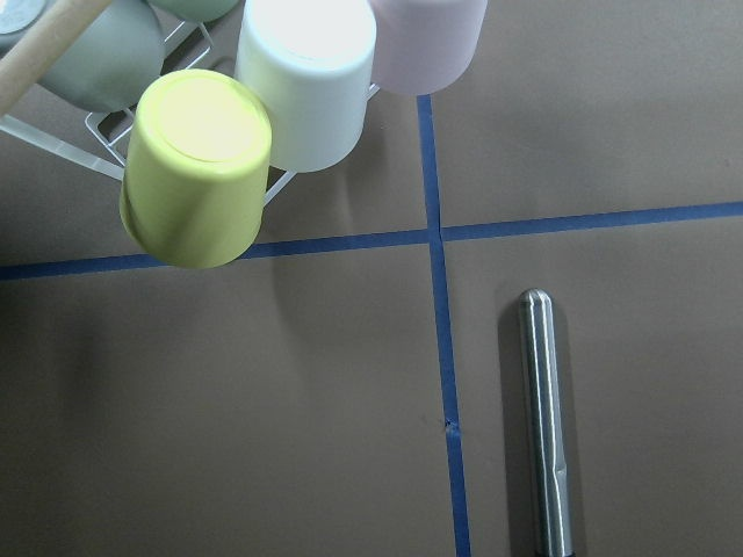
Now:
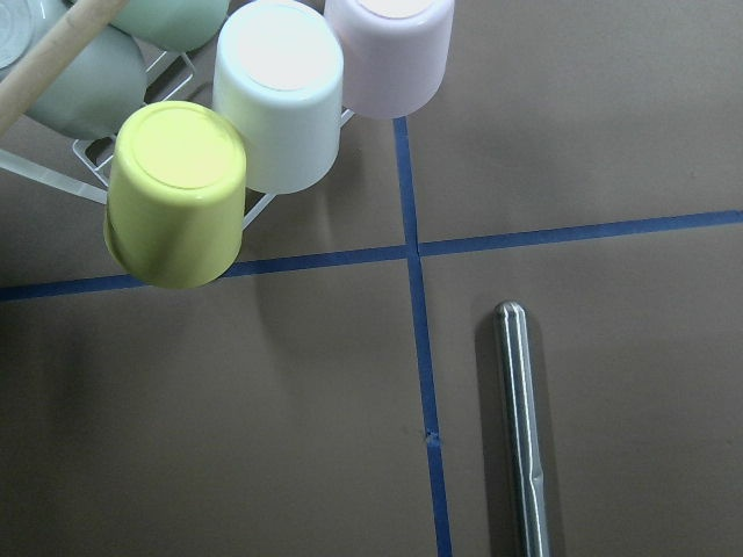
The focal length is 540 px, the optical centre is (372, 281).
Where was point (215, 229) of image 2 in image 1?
[237, 206]
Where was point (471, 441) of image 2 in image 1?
[492, 432]
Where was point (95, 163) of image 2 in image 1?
[108, 138]
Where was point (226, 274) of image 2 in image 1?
[244, 255]
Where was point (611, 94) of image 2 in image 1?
[644, 75]
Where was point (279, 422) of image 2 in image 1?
[294, 409]
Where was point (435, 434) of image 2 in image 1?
[455, 424]
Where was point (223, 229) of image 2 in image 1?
[245, 206]
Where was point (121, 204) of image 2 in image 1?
[139, 177]
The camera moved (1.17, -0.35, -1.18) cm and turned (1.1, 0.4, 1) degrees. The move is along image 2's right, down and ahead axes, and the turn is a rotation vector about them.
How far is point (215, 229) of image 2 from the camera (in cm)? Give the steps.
In image 1: (237, 206)
Lens distortion: small
With the camera's turn undone = (237, 206) rotated by (-1.1, -0.4, -1) degrees = (232, 219)
Shift in x = 232 - 215 = 17 px
Pixels from centre = 232 - 372 = -140 px
Depth = (focal length * move right - pixels from centre * move ahead) / shift = (540 * 1.17 - (-140) * (-1.18)) / 17 = (631.8 - 165.2) / 17 = 466.6 / 17 = 27.4 cm
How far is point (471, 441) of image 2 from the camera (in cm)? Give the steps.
In image 1: (492, 432)
Lens distortion: small
With the camera's turn undone = (492, 432) rotated by (-1.1, -0.4, -1) degrees = (491, 441)
Shift in x = 491 - 471 = 20 px
Pixels from centre = 491 - 372 = 119 px
Depth = (focal length * move right - pixels from centre * move ahead) / shift = (540 * 1.17 - 119 * (-1.18)) / 20 = (631.8 - (-140.42)) / 20 = 772.22 / 20 = 38.6 cm
